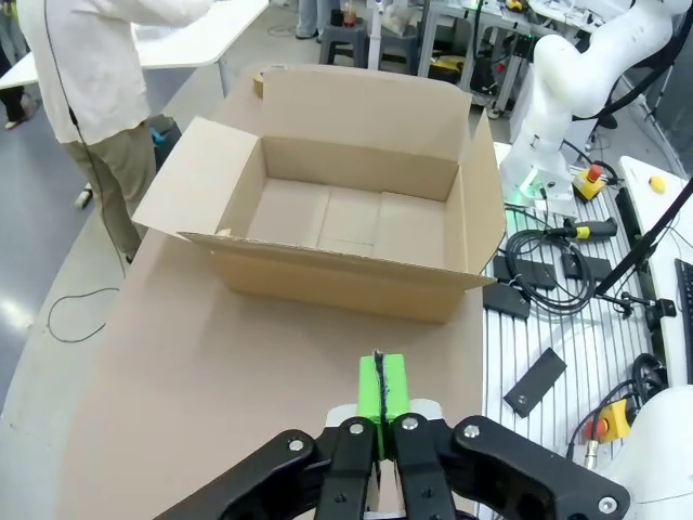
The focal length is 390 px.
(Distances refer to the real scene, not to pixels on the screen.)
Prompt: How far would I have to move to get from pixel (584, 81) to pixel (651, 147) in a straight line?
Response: 2836 mm.

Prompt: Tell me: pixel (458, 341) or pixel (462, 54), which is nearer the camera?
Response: Pixel (458, 341).

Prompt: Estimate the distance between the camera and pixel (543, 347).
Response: 727 mm.

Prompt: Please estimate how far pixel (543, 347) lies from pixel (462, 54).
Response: 2476 mm.

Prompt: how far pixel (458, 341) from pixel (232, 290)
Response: 359 mm.

